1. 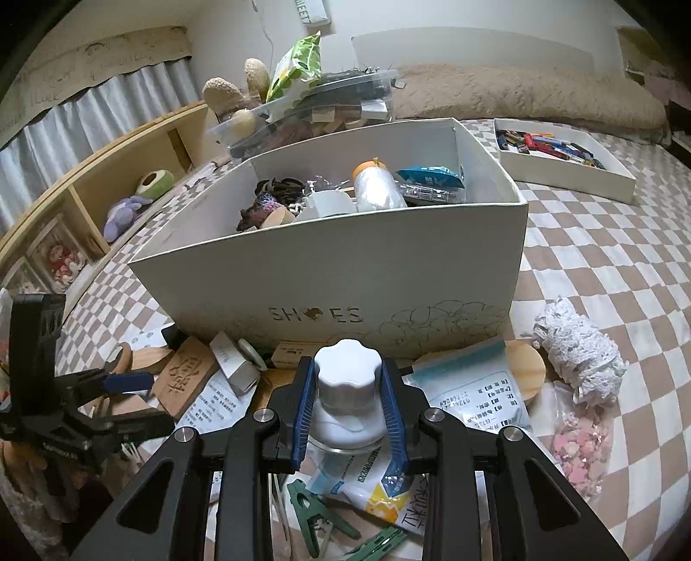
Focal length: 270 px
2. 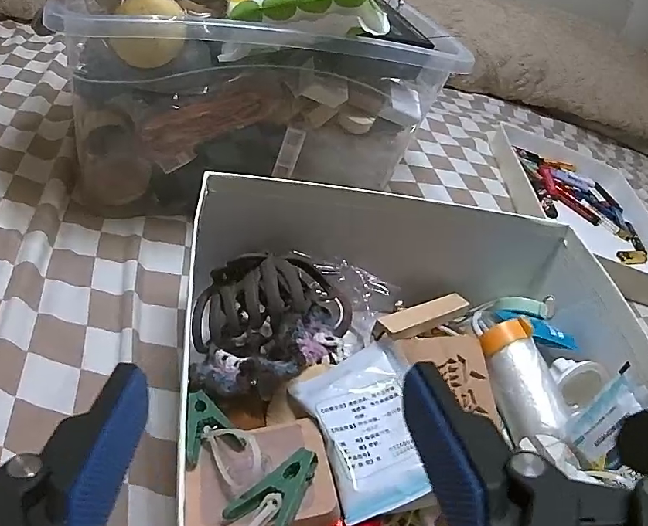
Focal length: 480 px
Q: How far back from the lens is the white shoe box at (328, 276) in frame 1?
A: I'd estimate 13.9 cm.
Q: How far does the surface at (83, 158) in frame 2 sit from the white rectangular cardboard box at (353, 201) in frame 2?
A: Just about 23.9 cm.
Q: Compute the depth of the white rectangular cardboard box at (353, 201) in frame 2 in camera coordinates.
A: 31.8 cm, roughly.
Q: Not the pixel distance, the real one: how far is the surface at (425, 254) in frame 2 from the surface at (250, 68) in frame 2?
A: Close to 19.8 cm.
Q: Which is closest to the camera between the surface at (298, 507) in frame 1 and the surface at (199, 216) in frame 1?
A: Looks like the surface at (298, 507) in frame 1.
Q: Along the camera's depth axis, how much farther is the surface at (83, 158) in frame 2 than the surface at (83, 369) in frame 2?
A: Just about 8.9 cm.
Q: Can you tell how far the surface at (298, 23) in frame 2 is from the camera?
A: That's 31.5 cm.
